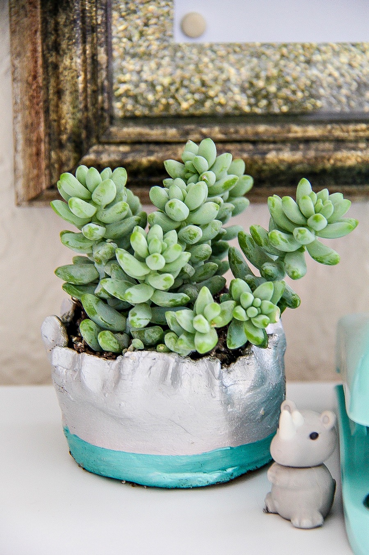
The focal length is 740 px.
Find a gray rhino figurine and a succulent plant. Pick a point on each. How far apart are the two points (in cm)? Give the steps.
Gray rhino figurine: pixel (301, 467), depth: about 25.7 cm
Succulent plant: pixel (187, 254), depth: about 25.6 cm
Gap across the image: about 8.4 cm
Depth gap = 25.7 - 25.6 = 0.1 cm
Distance = sqrt(gap across the image^2 + depth gap^2) = sqrt(8.4^2 + 0.1^2) = 8.4 cm
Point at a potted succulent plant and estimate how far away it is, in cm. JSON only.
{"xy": [177, 319], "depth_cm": 25.1}
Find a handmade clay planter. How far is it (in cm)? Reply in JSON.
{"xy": [168, 411], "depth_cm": 26.5}
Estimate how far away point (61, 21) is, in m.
0.36
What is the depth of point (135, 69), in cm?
36.5
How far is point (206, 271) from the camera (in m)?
0.29
